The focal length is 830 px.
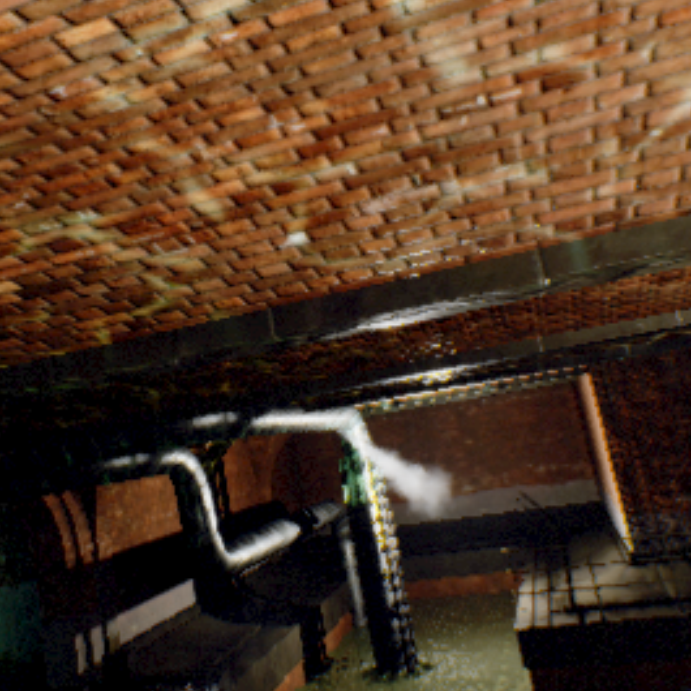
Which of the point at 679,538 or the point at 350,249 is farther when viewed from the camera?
the point at 679,538

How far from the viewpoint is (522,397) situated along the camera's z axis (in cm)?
2824

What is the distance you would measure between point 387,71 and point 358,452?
16907mm

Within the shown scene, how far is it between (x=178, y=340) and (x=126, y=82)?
7.11 feet

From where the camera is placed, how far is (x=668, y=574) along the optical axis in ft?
56.5

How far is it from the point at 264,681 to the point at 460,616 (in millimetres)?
11077

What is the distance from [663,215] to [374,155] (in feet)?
4.79

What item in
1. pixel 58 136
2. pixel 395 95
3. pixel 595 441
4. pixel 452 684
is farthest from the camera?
pixel 452 684

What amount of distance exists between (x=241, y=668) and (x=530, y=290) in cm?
1327

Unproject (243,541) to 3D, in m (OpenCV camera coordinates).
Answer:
(-2.01, 3.65, 15.93)

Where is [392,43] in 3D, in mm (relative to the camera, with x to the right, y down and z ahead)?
(115, -818, 2235)

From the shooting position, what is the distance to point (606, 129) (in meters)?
2.96

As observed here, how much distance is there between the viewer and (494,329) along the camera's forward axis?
27.4ft

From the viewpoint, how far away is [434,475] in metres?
28.7

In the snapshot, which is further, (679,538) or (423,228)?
(679,538)

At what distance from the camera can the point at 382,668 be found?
1847 centimetres

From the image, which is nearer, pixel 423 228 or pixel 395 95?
pixel 395 95

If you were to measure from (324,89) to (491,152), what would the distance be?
81 cm

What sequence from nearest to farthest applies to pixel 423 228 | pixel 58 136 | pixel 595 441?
pixel 58 136 < pixel 423 228 < pixel 595 441

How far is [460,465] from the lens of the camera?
28.5m

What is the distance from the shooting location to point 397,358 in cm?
882

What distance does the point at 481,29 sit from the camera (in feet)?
7.43

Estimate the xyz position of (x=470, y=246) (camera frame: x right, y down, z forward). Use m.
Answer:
(0.52, -0.44, 3.72)
